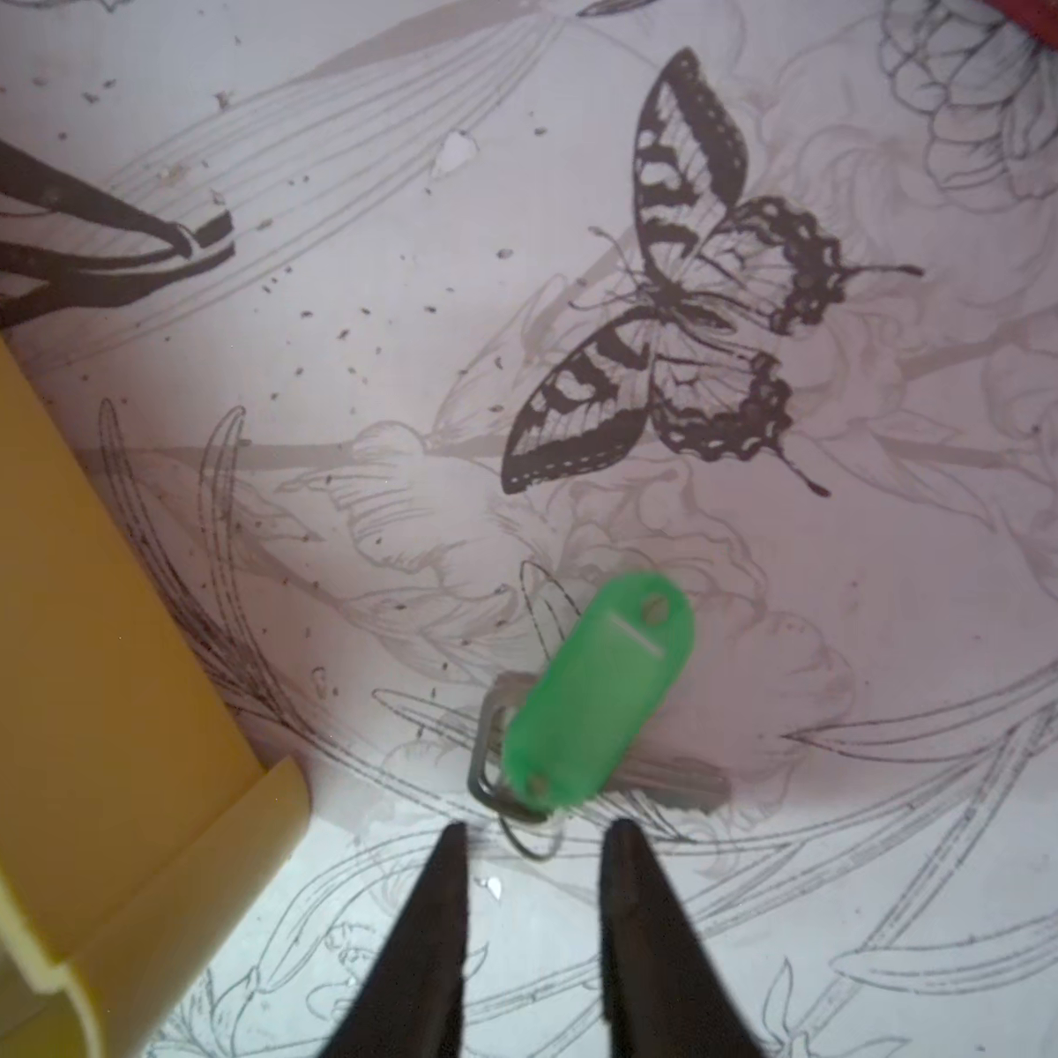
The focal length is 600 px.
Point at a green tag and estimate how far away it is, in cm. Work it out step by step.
Location: (604, 685)
Opposite edges: (523, 803), (672, 583)
Size in pixels = √((672 - 523)² + (803 - 583)²) = 266 px
Actual size ≈ 5.0 cm
Distance from the camera = focal length · actual size / size in pixels = 600 · 5.0 / 266 = 11.3 cm
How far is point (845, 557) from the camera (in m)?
0.12
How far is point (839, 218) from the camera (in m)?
0.12
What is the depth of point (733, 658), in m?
0.12
